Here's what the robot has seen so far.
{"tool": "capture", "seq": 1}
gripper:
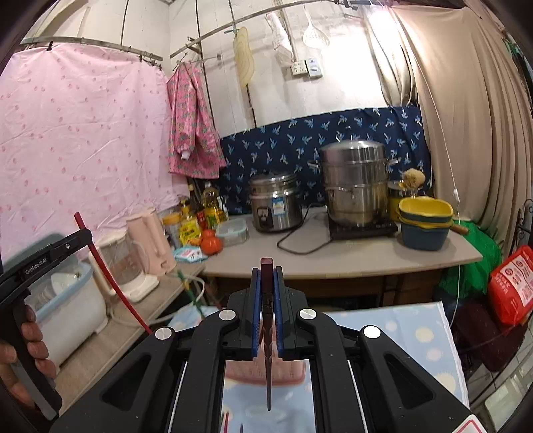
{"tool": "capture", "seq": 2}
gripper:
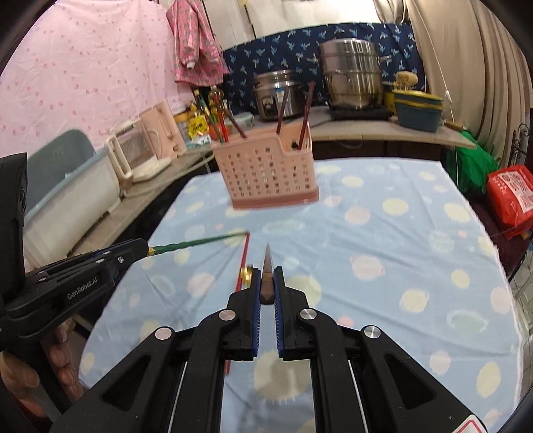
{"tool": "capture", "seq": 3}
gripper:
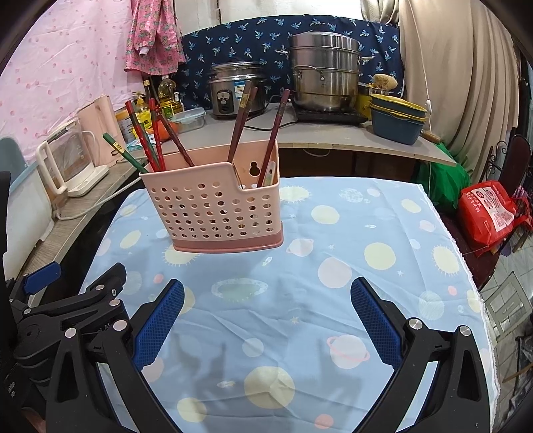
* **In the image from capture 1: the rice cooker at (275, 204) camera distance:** 0.90m
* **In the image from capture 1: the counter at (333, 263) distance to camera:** 0.65m
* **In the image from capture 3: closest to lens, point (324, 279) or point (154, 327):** point (154, 327)
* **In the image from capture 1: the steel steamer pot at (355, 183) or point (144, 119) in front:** the steel steamer pot at (355, 183)
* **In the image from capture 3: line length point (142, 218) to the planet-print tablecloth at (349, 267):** 0.42m
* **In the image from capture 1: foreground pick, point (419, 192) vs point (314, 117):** point (419, 192)
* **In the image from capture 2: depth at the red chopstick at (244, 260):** 0.32m
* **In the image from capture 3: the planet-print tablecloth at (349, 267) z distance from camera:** 0.27m
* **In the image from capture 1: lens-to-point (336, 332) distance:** 0.06m
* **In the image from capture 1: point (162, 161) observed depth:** 1.04m
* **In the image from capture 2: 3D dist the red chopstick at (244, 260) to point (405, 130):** 0.74m
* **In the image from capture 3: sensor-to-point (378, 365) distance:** 0.17m
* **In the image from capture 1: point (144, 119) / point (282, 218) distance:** 0.94m
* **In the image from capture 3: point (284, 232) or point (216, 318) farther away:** point (284, 232)
